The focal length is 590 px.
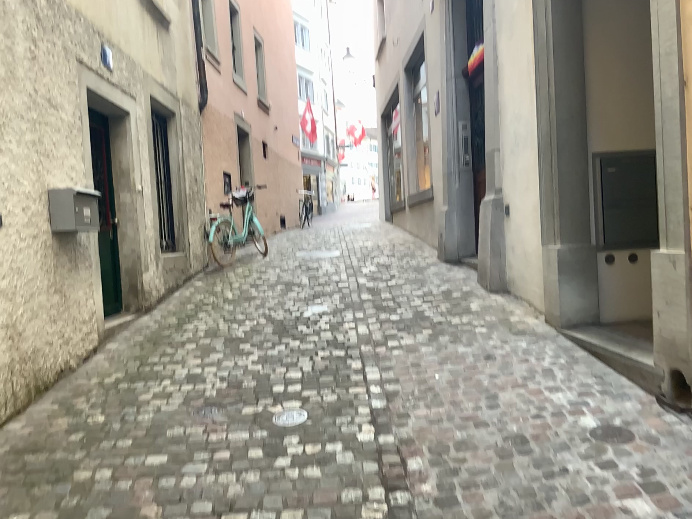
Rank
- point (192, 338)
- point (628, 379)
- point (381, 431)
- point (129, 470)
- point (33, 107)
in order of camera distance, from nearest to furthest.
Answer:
point (129, 470) < point (381, 431) < point (628, 379) < point (33, 107) < point (192, 338)

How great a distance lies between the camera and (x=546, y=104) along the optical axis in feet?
13.6

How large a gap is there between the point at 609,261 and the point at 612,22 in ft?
5.57

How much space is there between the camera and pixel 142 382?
3.70 meters

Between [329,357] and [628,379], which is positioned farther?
[329,357]

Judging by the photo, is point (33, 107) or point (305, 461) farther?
point (33, 107)

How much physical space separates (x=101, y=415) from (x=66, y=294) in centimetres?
116

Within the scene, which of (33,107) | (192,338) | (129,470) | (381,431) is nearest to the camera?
(129,470)

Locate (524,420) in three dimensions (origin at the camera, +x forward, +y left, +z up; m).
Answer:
(2.83, -0.86, -0.78)

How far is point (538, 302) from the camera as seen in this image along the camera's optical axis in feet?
15.2

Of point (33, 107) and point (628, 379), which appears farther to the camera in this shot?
point (33, 107)

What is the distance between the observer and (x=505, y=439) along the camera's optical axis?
2.66m

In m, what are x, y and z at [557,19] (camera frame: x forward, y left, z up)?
(4.05, -1.46, 1.65)

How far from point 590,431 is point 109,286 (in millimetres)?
3724

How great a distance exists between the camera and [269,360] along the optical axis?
4047mm

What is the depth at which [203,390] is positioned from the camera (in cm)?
352

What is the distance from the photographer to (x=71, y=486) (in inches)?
97.9

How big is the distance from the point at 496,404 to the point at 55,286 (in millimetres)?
2877

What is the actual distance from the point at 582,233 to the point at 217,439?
2847 mm

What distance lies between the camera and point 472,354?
3.85 m

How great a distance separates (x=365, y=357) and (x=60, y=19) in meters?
3.21

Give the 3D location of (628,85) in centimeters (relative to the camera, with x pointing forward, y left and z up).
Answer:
(419, -201, 124)

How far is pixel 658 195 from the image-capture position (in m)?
2.88
